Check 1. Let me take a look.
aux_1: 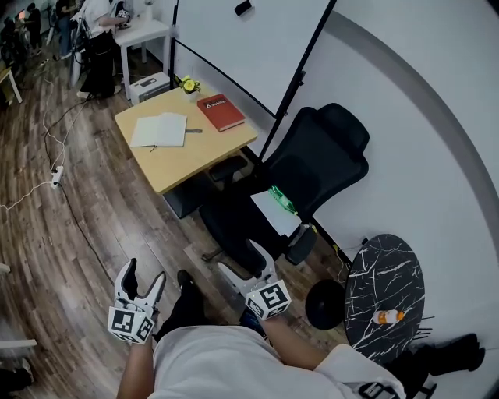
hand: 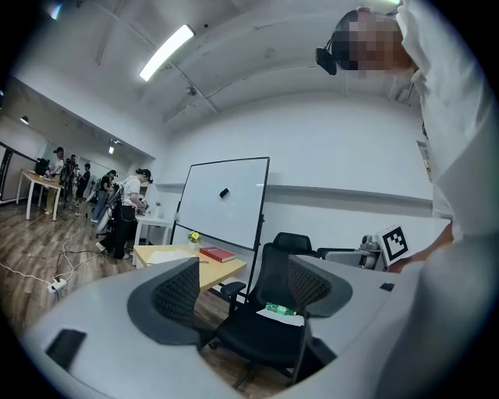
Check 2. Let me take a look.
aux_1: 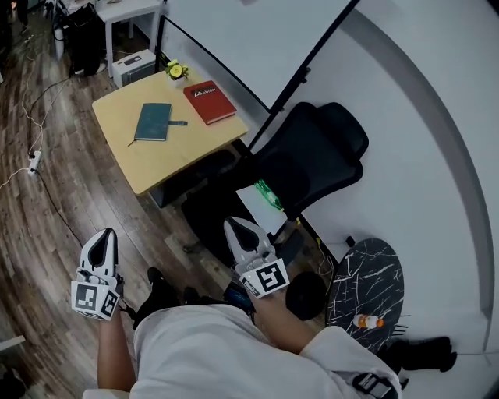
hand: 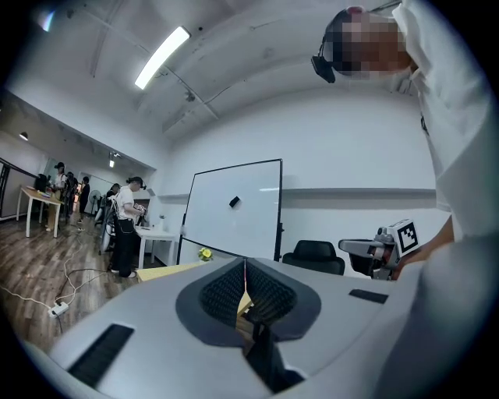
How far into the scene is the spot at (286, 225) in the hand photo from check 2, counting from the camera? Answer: About 1.16 m
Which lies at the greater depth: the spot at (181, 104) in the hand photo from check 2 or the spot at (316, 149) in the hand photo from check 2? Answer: The spot at (181, 104) in the hand photo from check 2
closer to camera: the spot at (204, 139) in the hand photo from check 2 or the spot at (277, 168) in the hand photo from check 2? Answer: The spot at (277, 168) in the hand photo from check 2
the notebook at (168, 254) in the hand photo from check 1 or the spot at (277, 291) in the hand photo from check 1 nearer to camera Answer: The notebook at (168, 254) in the hand photo from check 1
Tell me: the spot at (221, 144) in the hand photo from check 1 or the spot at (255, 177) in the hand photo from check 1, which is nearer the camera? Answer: The spot at (255, 177) in the hand photo from check 1
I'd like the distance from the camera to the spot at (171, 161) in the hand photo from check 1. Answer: About 2.43 m
